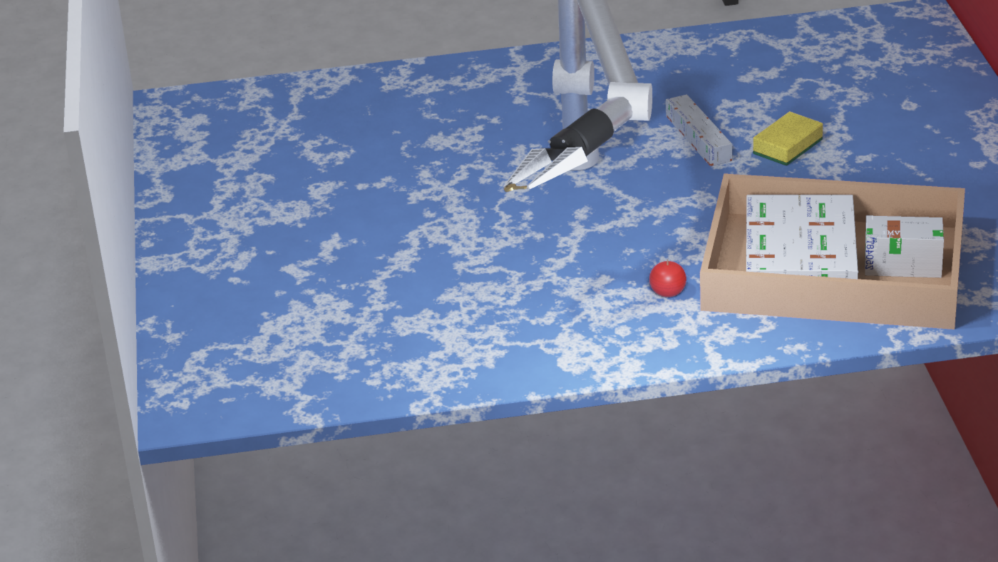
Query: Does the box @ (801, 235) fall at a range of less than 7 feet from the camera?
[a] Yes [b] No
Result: b
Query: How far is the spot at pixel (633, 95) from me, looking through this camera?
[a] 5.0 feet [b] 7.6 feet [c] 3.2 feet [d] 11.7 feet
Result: d
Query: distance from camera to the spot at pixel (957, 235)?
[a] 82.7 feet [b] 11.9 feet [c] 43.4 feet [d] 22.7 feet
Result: b
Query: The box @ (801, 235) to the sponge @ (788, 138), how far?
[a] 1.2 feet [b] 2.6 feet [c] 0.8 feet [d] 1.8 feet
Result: a
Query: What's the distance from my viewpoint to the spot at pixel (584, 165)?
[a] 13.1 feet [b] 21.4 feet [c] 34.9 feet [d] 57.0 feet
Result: a
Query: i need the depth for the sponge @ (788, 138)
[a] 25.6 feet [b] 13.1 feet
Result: b
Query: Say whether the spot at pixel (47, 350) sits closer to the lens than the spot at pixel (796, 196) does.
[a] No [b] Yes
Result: a
